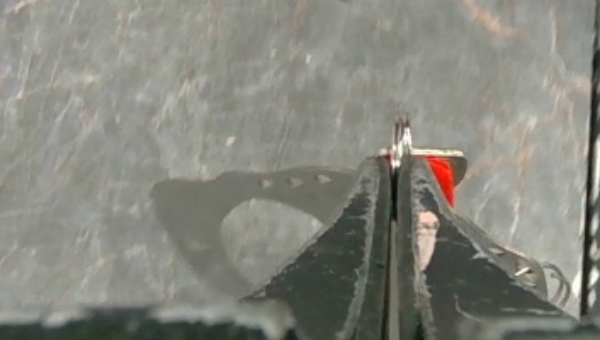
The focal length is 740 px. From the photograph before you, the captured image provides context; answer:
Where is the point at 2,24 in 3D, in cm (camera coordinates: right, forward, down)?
(-20.3, 53.1, -10.2)

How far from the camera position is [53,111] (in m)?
0.494

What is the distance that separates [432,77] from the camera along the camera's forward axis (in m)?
0.487

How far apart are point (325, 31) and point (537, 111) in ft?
0.513

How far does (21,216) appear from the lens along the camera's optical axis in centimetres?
46.0

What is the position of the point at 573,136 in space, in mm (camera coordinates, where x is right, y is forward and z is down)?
(177, 457, -21)

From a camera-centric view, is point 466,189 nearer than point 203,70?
Yes

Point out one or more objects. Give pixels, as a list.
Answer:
- keyring [403,128]
- red key [439,175]

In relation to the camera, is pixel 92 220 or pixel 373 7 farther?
pixel 373 7

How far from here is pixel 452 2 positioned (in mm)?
516

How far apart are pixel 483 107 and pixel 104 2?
27.7cm

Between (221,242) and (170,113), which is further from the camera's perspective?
(170,113)

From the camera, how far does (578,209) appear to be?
43.4 cm

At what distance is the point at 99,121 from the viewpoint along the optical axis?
488 millimetres

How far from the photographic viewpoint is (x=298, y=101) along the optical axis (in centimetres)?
48.5

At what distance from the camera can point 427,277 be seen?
0.089 m

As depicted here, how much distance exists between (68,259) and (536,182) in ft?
0.911

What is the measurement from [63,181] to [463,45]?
0.890 ft
